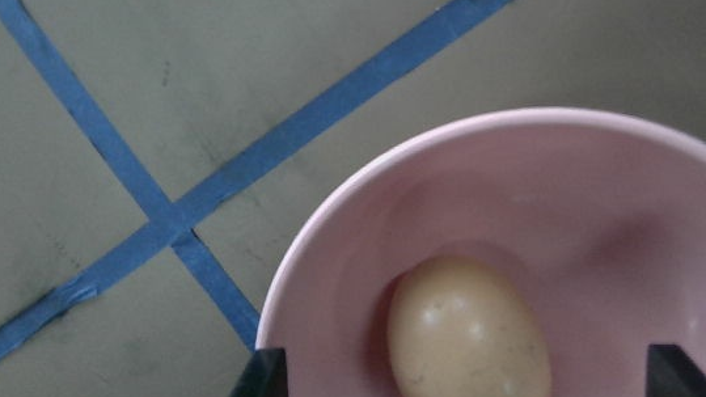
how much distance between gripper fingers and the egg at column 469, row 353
0.2in.
